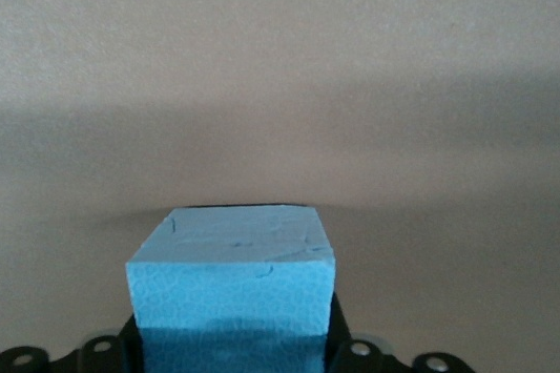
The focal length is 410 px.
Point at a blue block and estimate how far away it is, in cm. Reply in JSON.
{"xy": [233, 283], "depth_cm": 11.7}
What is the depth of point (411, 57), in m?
0.155
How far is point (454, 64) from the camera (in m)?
0.156
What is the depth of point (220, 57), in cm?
15.5
